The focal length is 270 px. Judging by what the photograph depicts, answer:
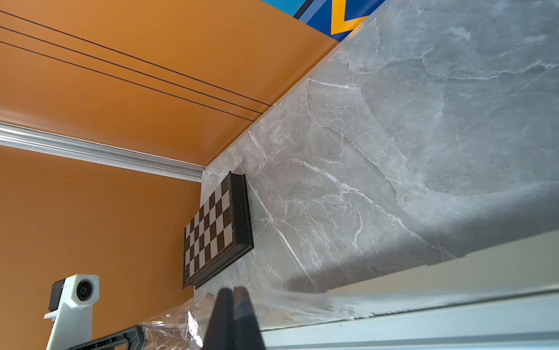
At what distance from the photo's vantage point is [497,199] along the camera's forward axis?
0.258 metres

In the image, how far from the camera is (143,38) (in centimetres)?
41.1

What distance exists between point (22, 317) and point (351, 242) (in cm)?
73.0

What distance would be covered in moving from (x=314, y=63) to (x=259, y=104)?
155mm

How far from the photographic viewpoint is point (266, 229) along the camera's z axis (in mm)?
521

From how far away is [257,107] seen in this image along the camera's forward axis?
61.9cm

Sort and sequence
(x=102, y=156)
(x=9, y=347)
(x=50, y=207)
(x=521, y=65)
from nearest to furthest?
(x=521, y=65) < (x=9, y=347) < (x=50, y=207) < (x=102, y=156)

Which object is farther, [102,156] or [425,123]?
[102,156]

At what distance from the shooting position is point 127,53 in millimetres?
435

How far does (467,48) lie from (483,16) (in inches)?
1.10

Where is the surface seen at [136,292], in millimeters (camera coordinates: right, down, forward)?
(-388, 295, 703)

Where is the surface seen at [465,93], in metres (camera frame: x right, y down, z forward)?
(0.172, -0.074, 0.286)

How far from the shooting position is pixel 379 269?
32.9cm

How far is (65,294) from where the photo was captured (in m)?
0.275

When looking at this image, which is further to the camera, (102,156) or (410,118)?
(102,156)

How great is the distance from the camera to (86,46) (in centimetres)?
41.1

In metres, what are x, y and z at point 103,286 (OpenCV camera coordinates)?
(-0.458, 0.270, 0.660)

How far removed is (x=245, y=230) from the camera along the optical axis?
0.551m

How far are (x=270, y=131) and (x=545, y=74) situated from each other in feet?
1.275

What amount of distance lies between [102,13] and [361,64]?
39.7 cm

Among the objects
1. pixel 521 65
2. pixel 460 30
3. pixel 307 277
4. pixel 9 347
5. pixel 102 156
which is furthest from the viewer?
pixel 102 156

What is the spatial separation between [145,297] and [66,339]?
493 millimetres
